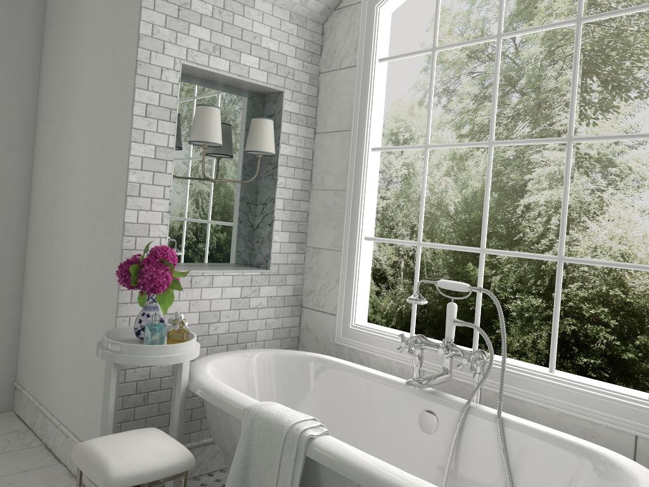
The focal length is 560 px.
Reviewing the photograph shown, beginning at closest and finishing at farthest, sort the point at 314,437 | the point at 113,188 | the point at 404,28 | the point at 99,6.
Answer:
1. the point at 314,437
2. the point at 113,188
3. the point at 99,6
4. the point at 404,28

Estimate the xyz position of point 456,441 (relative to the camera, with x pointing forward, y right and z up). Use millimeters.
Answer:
(2363, 556, -930)

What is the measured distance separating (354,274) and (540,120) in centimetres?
565

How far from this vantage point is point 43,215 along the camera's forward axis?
367 centimetres

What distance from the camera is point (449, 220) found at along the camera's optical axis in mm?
8838

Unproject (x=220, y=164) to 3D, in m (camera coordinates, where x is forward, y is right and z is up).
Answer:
(3.35, -0.62, 0.33)

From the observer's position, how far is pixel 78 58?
3.37 metres

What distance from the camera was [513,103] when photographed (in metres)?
8.17

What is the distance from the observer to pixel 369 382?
277cm

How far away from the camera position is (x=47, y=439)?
11.1ft

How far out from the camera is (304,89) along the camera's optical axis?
3.52 meters

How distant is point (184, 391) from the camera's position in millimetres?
2449

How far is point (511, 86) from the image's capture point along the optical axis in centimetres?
820

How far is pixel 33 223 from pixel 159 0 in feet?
6.21

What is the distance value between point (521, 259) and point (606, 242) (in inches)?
45.5

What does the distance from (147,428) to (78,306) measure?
115 centimetres

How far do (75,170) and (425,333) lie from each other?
22.5 feet

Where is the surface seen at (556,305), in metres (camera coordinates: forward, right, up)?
(2.44, 1.01, -0.37)

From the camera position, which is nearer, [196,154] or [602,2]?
[196,154]

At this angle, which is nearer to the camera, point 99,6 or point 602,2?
point 99,6

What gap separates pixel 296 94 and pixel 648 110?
5356 millimetres

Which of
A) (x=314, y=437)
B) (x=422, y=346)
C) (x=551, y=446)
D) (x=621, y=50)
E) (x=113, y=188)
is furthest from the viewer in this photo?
(x=621, y=50)

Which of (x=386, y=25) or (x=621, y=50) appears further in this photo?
(x=621, y=50)
